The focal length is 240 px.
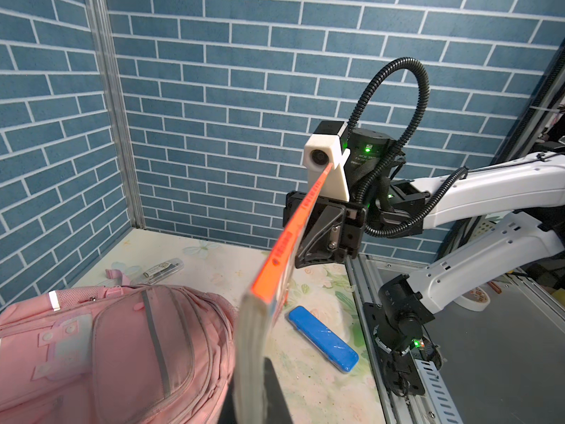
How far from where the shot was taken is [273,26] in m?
0.58

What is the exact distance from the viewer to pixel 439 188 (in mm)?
365

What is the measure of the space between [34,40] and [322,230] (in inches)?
25.27

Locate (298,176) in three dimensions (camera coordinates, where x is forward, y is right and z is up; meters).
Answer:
(0.729, 0.040, 0.095)

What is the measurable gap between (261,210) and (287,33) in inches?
17.14

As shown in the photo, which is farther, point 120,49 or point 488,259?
point 120,49

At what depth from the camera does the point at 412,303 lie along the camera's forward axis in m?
0.46

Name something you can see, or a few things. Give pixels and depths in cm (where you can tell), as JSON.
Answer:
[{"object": "clear tube", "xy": [161, 270]}, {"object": "bag", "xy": [68, 348], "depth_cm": 34.7}, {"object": "book", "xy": [285, 241], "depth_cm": 9.2}, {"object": "blue pencil case", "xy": [323, 339], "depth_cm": 50.6}]

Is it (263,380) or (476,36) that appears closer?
(263,380)

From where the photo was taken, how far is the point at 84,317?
1.268 feet

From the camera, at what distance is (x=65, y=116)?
50.3 centimetres

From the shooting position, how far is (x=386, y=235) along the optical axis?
0.37 m

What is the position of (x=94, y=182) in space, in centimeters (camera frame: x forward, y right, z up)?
(60.6, -52.6, 7.9)

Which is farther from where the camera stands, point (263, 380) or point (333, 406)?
point (333, 406)

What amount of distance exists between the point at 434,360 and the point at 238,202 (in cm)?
61.8

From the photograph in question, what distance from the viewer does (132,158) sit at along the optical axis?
2.353 ft

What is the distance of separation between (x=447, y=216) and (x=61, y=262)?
0.80m

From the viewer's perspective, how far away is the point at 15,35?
15.47 inches
